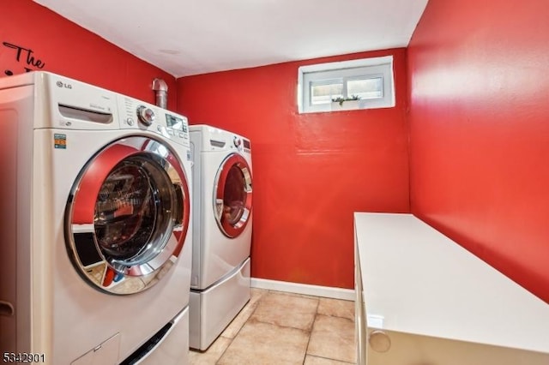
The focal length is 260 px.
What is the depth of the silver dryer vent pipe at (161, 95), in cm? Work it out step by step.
Edges: (160, 78), (160, 107)
Physical size ≈ 24.8 cm
Size in the image = 107 - 78 = 29 px
Distance = focal length × physical size / size in the image = 260 × 24.8 / 29 = 222.3 cm
